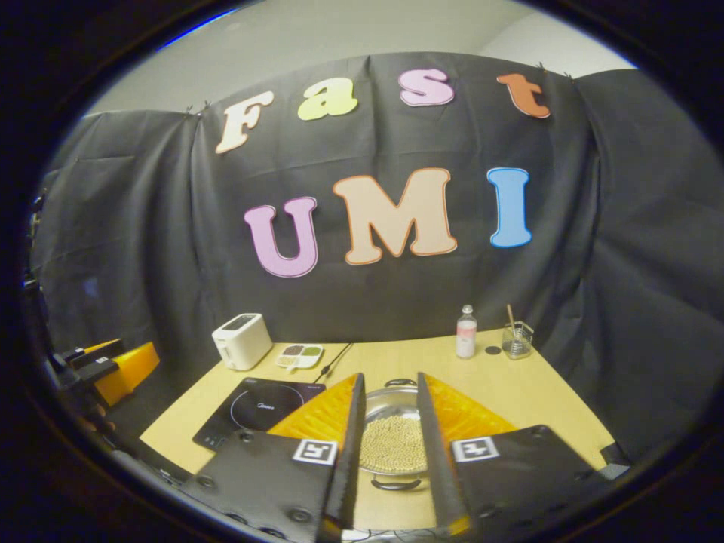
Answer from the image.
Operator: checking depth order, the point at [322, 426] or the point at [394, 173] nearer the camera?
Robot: The point at [322, 426]
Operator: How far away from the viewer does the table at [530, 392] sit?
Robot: Approximately 0.419 m
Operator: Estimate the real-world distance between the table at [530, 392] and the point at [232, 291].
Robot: Approximately 1.107 m
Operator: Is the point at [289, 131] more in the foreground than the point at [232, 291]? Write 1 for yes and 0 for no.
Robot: 1
